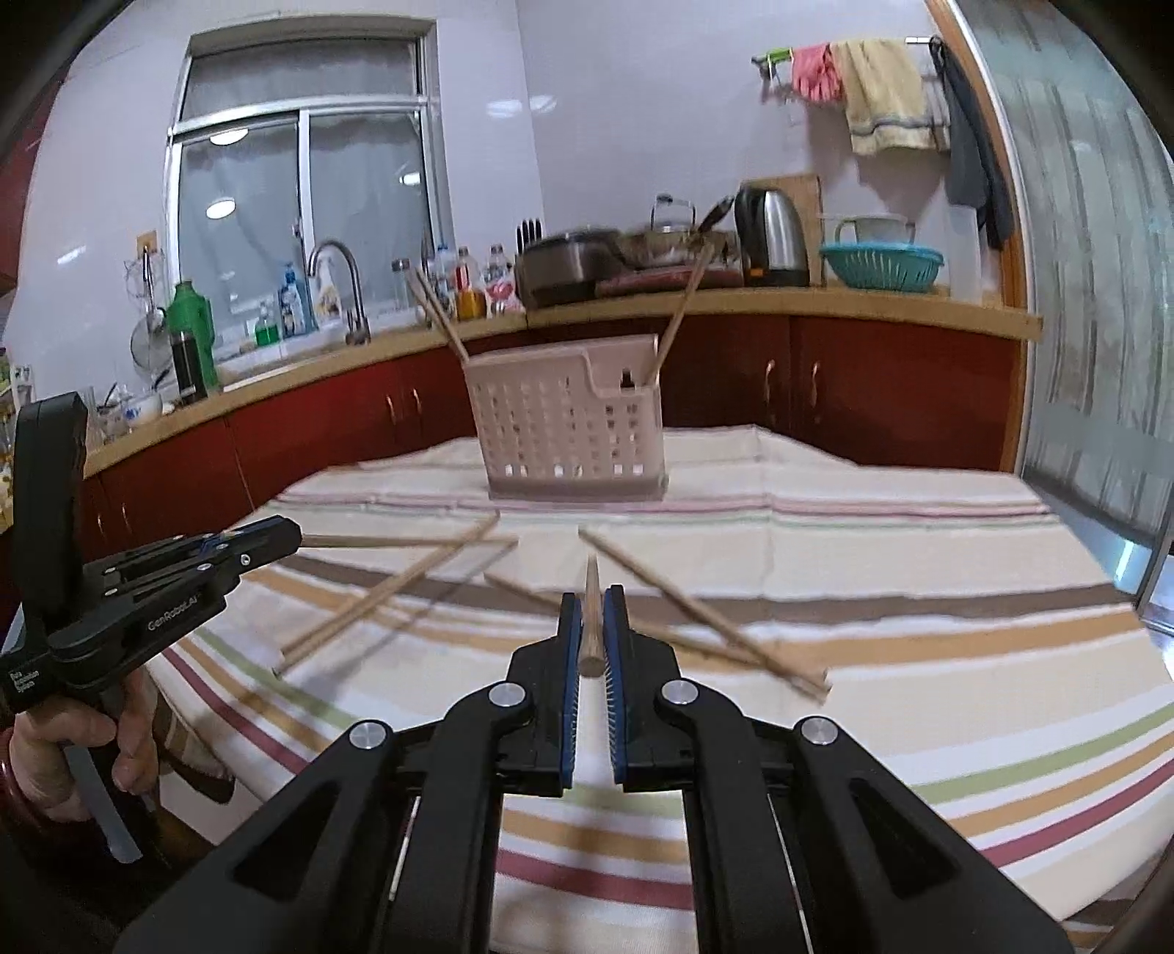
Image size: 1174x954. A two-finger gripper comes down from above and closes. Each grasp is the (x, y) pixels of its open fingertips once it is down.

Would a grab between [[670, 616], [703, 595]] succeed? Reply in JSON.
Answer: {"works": true}

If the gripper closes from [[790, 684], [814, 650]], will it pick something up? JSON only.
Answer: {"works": false, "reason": "slips"}

